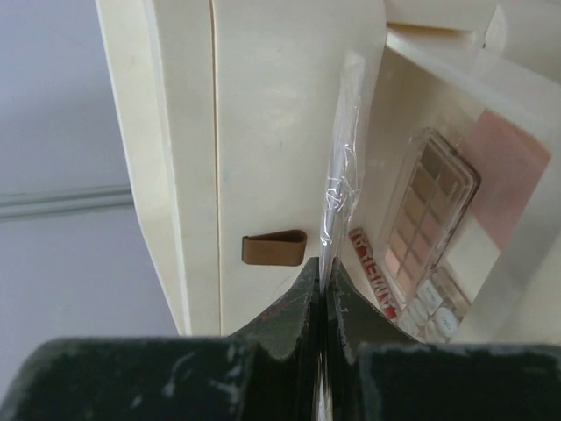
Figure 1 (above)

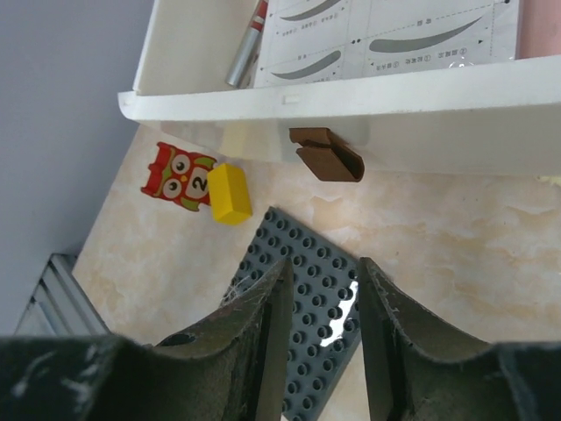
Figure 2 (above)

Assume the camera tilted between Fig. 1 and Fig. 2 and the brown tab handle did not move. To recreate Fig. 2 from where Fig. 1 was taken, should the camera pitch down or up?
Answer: down
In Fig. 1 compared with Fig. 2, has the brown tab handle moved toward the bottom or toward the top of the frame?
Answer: toward the bottom
